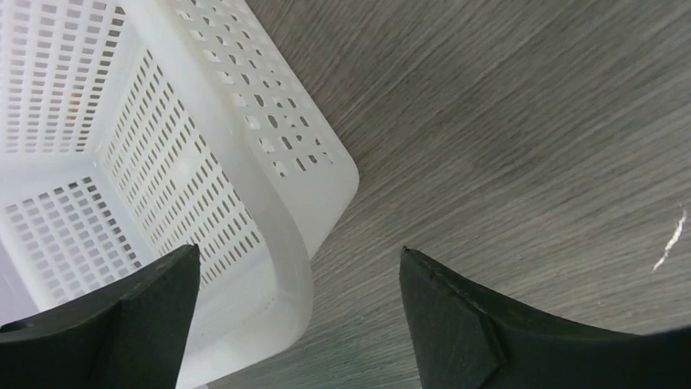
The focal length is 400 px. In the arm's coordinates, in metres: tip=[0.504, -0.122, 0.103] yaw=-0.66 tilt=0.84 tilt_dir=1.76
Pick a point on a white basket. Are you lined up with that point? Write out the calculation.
White basket: pixel (151, 141)
Going straight down, the gripper lands at: (396, 200)
Offset right in the picture: about -0.225 m
Offset up in the picture: about 0.003 m
Picture right, in the arm's axes = (cos(yaw), sin(yaw)) = (cos(-0.66), sin(-0.66)) = (0.790, -0.613)
Picture up, in the arm's axes = (-sin(yaw), cos(yaw)) = (0.613, 0.790)
Move = offset right * picture right + offset up * picture up = -0.225 * (0.790, -0.613) + 0.003 * (0.613, 0.790) = (-0.176, 0.140) m
New position = tip + move = (0.504, -0.122) + (-0.176, 0.140) = (0.328, 0.018) m
Distance to move = sqrt((-0.176)^2 + 0.140^2) = 0.225 m
Lined up (within 0.02 m)? 0.225 >= 0.02, so no
